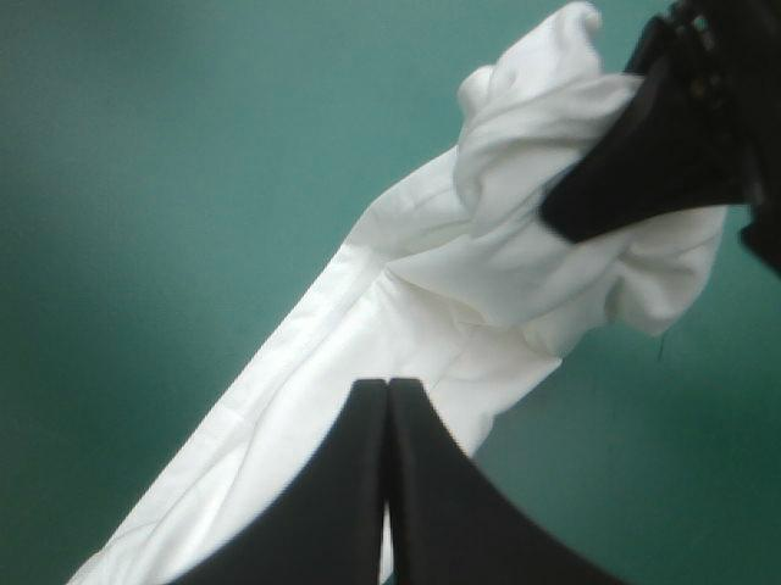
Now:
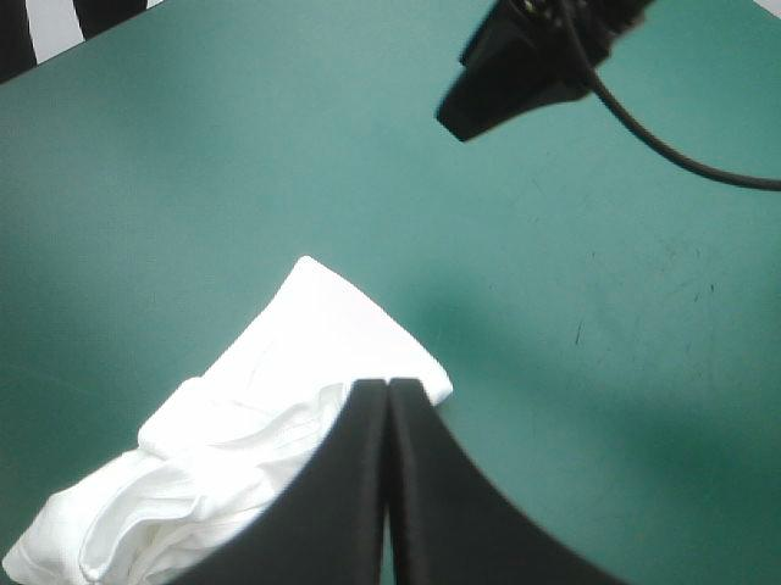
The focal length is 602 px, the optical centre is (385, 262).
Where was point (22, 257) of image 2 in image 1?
out of view
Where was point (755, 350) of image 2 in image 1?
out of view
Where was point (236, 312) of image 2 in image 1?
[240, 330]
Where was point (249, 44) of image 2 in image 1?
out of view
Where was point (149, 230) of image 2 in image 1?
[123, 223]
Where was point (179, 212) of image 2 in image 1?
[160, 198]
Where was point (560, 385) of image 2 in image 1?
[642, 414]
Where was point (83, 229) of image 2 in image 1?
[38, 223]
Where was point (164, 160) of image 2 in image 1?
[135, 126]
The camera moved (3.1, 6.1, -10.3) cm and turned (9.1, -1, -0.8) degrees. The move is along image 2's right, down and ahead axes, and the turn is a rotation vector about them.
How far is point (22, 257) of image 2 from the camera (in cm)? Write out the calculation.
Match in image 1: out of view, so can't triangulate
Estimated depth ≈ 48.4 cm
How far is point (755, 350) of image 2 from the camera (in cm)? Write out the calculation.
Match in image 1: out of view, so can't triangulate
Estimated depth ≈ 47.8 cm
